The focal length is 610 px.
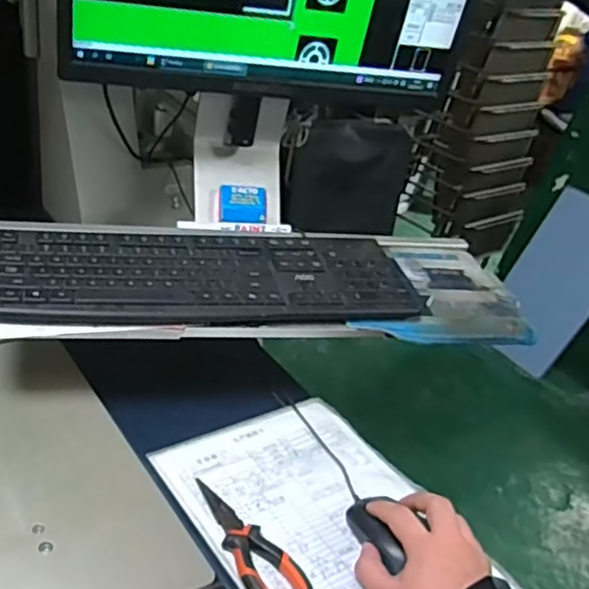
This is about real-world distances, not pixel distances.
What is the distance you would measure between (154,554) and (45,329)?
0.23 m

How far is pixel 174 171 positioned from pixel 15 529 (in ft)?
2.11

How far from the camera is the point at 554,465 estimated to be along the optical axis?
6.924 ft

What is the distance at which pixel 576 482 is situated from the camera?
2.07m

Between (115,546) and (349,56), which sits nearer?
(115,546)

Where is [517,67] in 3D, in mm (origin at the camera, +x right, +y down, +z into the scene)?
(750, -762, 2566)

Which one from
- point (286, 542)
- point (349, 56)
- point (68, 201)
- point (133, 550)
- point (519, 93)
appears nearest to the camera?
point (133, 550)

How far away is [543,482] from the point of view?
2.03 meters

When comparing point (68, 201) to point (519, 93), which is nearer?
point (68, 201)

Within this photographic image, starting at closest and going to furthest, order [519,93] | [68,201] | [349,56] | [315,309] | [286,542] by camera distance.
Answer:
1. [286,542]
2. [315,309]
3. [349,56]
4. [68,201]
5. [519,93]

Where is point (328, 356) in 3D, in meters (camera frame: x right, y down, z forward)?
(0.111, 0.247, 2.371)

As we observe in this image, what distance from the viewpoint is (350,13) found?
28.54 inches

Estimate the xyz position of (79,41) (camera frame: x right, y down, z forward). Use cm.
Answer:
(-21.9, -24.6, 63.7)

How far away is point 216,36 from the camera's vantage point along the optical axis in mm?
688

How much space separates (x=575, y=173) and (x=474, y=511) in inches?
52.98

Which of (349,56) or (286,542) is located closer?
(286,542)

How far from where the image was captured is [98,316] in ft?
1.86

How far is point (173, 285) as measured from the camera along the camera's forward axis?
2.043ft

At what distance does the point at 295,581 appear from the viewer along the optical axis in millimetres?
477

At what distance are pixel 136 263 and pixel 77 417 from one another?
171 millimetres

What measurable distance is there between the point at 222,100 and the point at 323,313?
30.0 centimetres

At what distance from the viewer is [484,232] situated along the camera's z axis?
2785 mm

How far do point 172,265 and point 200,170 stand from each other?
0.602 ft
